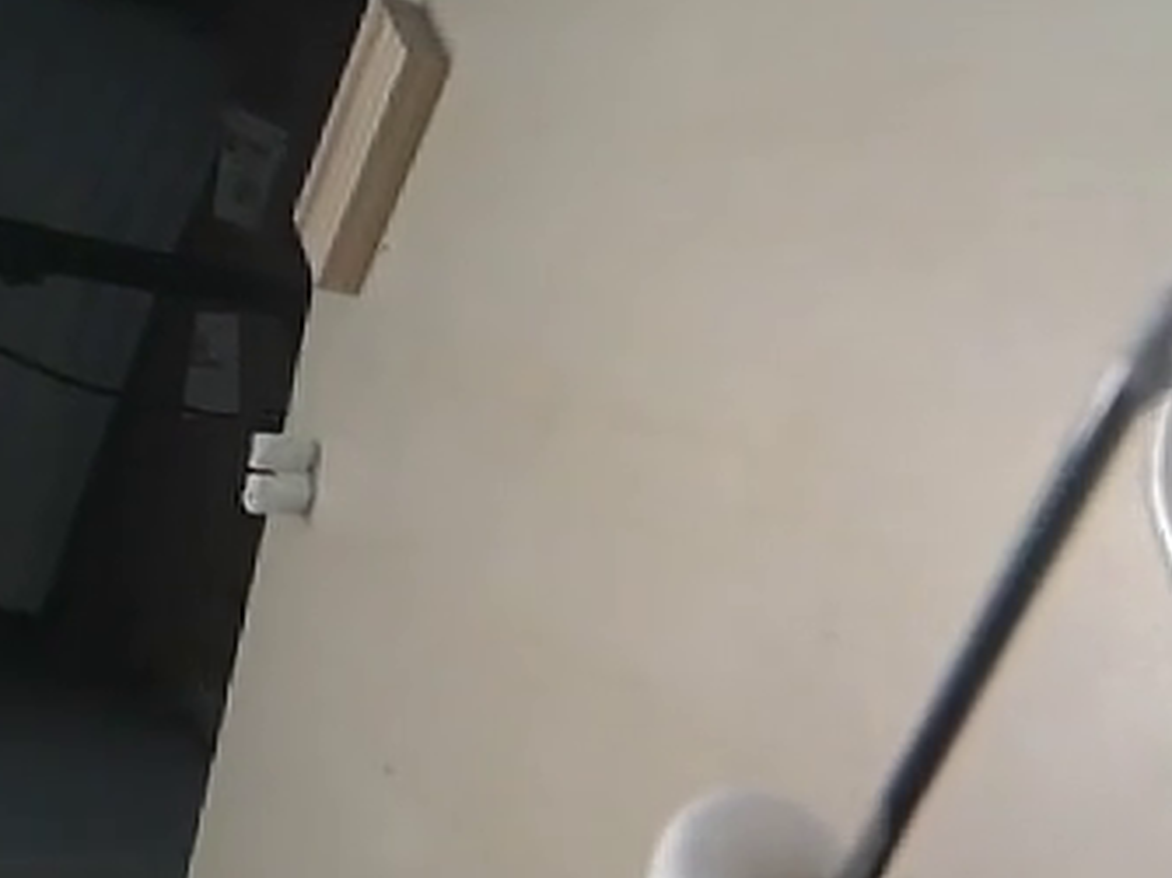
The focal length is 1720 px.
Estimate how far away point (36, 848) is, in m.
1.42
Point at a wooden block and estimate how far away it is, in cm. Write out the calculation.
Pixel: (397, 64)
Edge pixels: (319, 288), (418, 4)
Size in pixels = sqrt((418 - 319)**2 + (288 - 4)**2) = 301 px
Actual size ~ 12.2 cm
Depth = focal length * actual size / size in pixels = 1720 * 12.2 / 301 = 69.7 cm
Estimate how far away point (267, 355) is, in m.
1.66
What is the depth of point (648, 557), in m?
0.49
